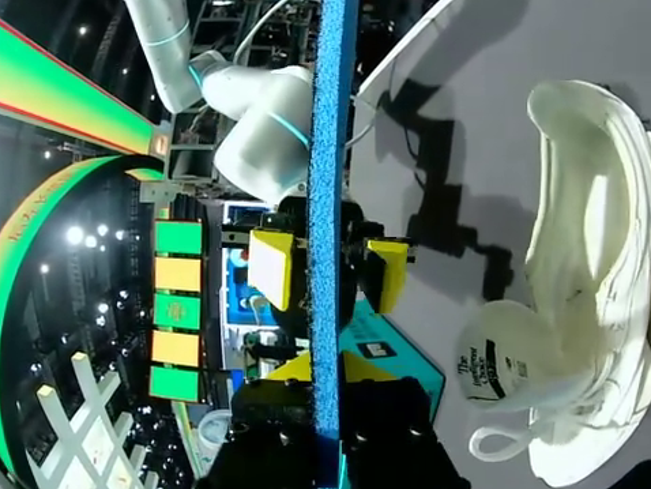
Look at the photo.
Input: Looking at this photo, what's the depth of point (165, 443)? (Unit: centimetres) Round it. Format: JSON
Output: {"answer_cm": 502}
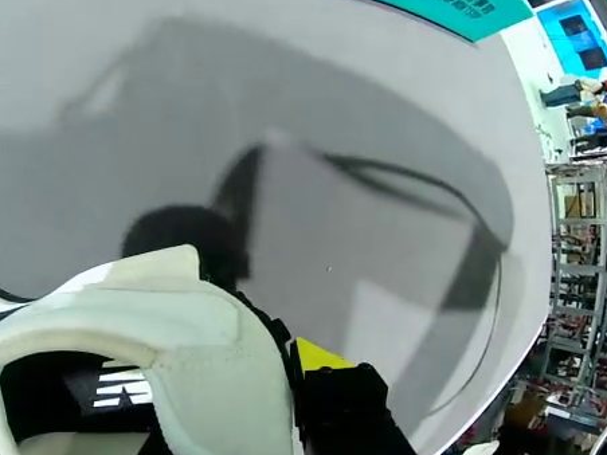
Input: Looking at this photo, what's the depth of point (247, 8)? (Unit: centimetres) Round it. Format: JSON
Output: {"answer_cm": 18}
